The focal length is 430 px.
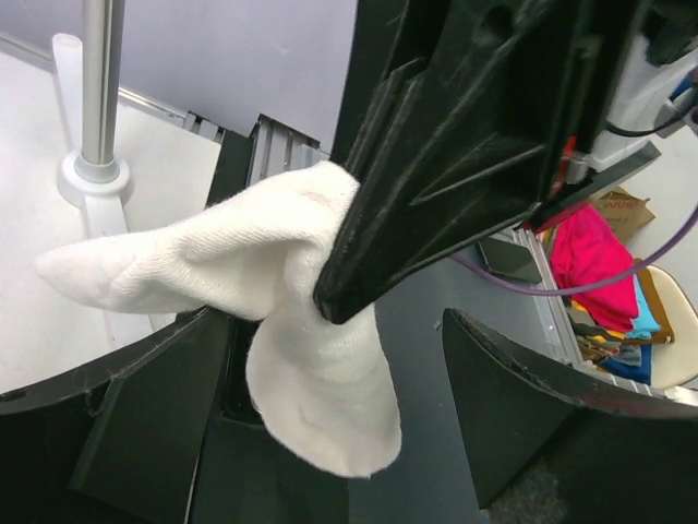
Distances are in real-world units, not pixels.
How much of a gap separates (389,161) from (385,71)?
25mm

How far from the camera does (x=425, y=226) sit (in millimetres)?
125

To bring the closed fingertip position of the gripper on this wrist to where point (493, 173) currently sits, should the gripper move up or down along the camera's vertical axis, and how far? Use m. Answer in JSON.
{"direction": "up", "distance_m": 0.044}

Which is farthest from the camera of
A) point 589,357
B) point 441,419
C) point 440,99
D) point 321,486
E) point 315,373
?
point 589,357

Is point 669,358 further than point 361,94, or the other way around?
point 669,358

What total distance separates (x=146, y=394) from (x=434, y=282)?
546mm

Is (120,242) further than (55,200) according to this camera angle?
No

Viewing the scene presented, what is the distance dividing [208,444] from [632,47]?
357 mm

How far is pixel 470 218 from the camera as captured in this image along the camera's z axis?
13.5cm

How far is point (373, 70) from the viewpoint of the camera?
112 millimetres

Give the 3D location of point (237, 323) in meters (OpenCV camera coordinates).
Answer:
(-0.102, 0.053, 0.401)

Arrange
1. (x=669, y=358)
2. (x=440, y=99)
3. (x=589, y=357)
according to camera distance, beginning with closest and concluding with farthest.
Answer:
(x=440, y=99)
(x=589, y=357)
(x=669, y=358)

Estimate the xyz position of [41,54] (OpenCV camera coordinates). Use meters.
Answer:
(-0.337, -0.235, 0.468)

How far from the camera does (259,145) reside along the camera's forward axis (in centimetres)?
56.5

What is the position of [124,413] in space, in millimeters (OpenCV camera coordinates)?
(-43, 28, 83)

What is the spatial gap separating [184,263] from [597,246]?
94.0cm

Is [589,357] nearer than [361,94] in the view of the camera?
No

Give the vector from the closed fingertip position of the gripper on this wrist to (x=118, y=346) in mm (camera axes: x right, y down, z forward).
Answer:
(-171, 44, 179)

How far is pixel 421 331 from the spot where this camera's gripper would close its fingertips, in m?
0.410

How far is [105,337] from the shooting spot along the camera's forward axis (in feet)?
1.118

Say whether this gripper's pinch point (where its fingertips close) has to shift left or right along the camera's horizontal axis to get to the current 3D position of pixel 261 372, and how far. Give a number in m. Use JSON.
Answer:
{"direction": "left", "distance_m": 0.026}

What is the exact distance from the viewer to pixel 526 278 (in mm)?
728

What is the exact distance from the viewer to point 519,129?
0.124 metres

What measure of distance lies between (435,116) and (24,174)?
16.34 inches

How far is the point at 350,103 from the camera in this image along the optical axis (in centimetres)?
11.6

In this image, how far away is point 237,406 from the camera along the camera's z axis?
36.4 cm
